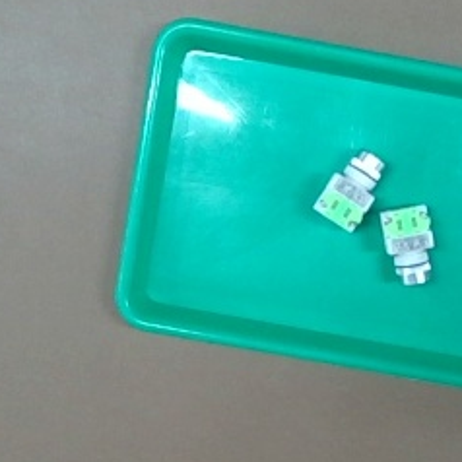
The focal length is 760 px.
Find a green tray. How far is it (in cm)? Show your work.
Pixel: (255, 113)
Edges: (313, 359), (369, 53)
Apparent size = √((369 - 313)² + (359 - 53)²) = 311 px
True size ≈ 25.0 cm
Distance = focal length · true size / apparent size = 760 · 25.0 / 311 = 61.1 cm
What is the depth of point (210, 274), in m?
0.638
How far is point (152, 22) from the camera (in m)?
0.610
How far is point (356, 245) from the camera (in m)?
0.633
